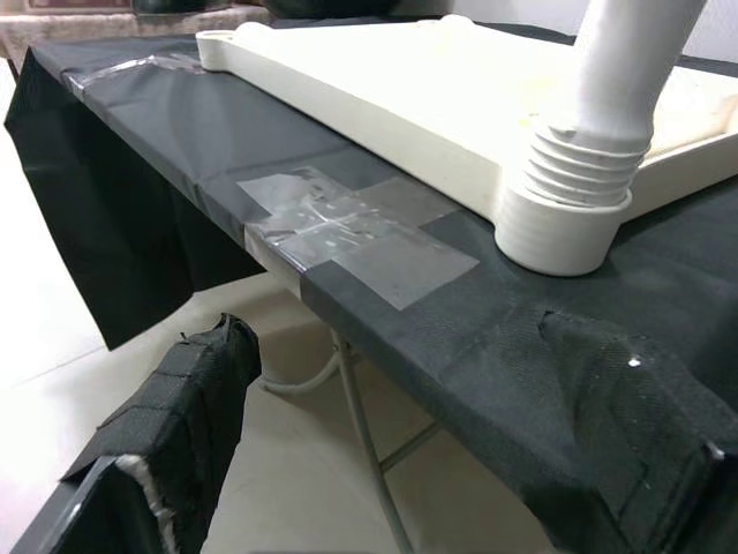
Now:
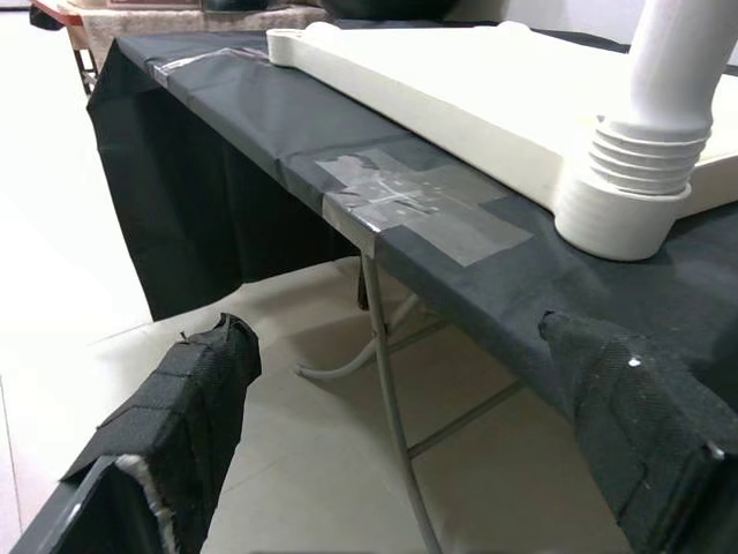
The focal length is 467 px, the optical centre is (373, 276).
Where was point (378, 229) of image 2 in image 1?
[304, 267]
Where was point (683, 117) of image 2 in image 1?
[625, 122]
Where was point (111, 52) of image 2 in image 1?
[26, 63]
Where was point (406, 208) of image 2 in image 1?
[337, 238]
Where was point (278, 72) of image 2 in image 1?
[211, 78]
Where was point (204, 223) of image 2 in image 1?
[150, 240]
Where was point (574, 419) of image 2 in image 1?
on the gripper
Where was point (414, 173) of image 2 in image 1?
[349, 193]
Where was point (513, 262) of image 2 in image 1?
[454, 296]
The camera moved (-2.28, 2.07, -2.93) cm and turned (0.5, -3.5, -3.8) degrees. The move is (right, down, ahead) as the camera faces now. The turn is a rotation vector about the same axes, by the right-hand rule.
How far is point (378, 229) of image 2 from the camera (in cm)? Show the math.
Match in image 1: (304, 267)
Lens distortion: small
With the camera's turn undone = (304, 267) rotated by (-0.5, 3.5, 3.8) degrees = (334, 268)
Disparity in x = 334 - 378 = -44 px
Pixels from centre = 334 - 373 = -39 px
Depth = (focal length · move right - pixels from centre · move ahead) / disparity = (467 · (-2.28) - (-39) · (-2.93)) / (-44) = (-1064.76 - 114.27) / (-44) = -1179.03 / (-44) = 26.8 cm
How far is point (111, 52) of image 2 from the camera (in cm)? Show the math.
Match in image 1: (26, 63)
Lens distortion: small
With the camera's turn undone = (26, 63) rotated by (-0.5, 3.5, 3.8) degrees = (83, 56)
Disparity in x = 83 - 111 = -28 px
Pixels from centre = 83 - 373 = -290 px
Depth = (focal length · move right - pixels from centre · move ahead) / disparity = (467 · (-2.28) - (-290) · (-2.93)) / (-28) = (-1064.76 - 849.7) / (-28) = -1914.46 / (-28) = 68.4 cm
